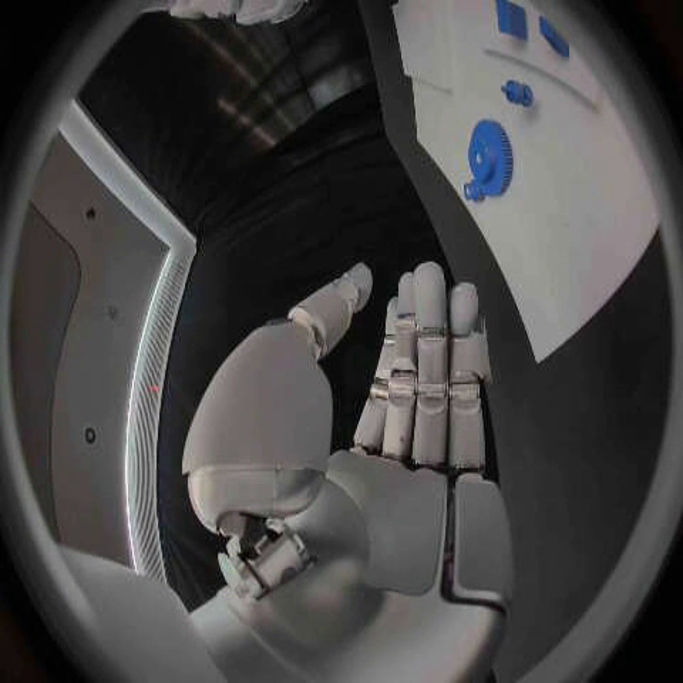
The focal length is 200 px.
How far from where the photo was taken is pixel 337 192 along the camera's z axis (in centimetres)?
102.6

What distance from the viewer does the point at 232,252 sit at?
1.195 m

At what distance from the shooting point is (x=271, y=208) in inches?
46.41

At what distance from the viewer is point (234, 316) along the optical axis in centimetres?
104.5

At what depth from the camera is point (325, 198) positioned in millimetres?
1045

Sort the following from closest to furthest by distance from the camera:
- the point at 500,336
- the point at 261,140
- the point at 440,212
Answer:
the point at 500,336 < the point at 440,212 < the point at 261,140

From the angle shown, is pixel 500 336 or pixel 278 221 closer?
pixel 500 336

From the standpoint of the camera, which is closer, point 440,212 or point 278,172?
point 440,212

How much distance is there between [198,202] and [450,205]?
1743mm

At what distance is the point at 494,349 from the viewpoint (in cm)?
22.5

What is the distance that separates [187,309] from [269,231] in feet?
2.832

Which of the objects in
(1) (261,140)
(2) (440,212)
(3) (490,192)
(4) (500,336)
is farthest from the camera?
(1) (261,140)

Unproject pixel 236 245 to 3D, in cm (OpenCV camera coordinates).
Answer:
(-76.4, -55.6, 119.7)

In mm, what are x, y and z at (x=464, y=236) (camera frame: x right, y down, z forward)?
(190, -133, 252)

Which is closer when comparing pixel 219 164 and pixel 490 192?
pixel 490 192

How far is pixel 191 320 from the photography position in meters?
1.188

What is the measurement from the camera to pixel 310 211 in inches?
41.35

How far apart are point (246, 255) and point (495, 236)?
1.316m

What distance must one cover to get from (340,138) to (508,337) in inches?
58.72

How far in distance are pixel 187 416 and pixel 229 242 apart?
1043 mm

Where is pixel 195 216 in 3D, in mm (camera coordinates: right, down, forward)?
(-1236, -839, 1204)

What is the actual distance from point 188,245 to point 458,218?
6.318 feet

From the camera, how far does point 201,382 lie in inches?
40.62
